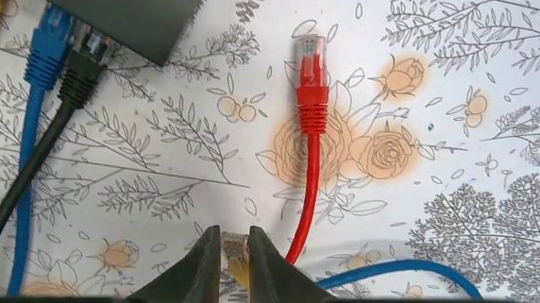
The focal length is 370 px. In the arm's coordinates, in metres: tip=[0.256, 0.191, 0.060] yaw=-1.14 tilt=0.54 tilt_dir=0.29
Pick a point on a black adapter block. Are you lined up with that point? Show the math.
Black adapter block: pixel (140, 0)
Spot straight below the gripper: (228, 194)
Error right in the picture ≈ -0.033 m
Error up in the picture ≈ 0.088 m
Picture right, in the arm's axes = (cos(yaw), sin(yaw)) = (cos(-1.14), sin(-1.14)) = (0.418, -0.909)
Picture up, in the arm's axes = (-sin(yaw), cos(yaw)) = (0.909, 0.418)
Move = error right * picture right + error up * picture up = -0.033 * (0.418, -0.909) + 0.088 * (0.909, 0.418) = (0.066, 0.067) m
Goal = tip + move = (0.256, 0.191) + (0.066, 0.067) = (0.322, 0.258) m
Distance to move = sqrt(0.066^2 + 0.067^2) = 0.094 m
Lined up (within 0.02 m)? 0.094 >= 0.02, so no
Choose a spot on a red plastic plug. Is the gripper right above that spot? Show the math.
Red plastic plug: pixel (312, 93)
Spot straight below the gripper: (228, 194)
Error right in the picture ≈ 0.038 m
Error up in the picture ≈ 0.052 m
Picture right, in the arm's axes = (cos(yaw), sin(yaw)) = (cos(-1.14), sin(-1.14)) = (0.418, -0.909)
Picture up, in the arm's axes = (-sin(yaw), cos(yaw)) = (0.909, 0.418)
Move = error right * picture right + error up * picture up = 0.038 * (0.418, -0.909) + 0.052 * (0.909, 0.418) = (0.063, -0.013) m
Goal = tip + move = (0.256, 0.191) + (0.063, -0.013) = (0.319, 0.178) m
Distance to move = sqrt(0.063^2 + (-0.013)^2) = 0.064 m
Lined up (within 0.02 m)? 0.064 >= 0.02, so no
